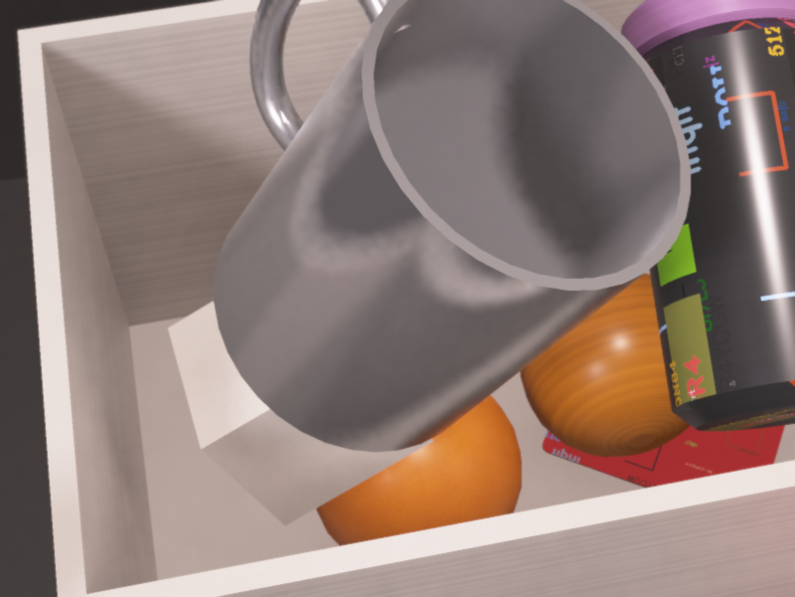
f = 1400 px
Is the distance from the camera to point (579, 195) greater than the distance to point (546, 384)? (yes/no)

No.

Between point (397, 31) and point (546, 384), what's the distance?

0.189 metres.

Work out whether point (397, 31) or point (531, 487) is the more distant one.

Point (531, 487).

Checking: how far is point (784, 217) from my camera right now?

0.377 metres.

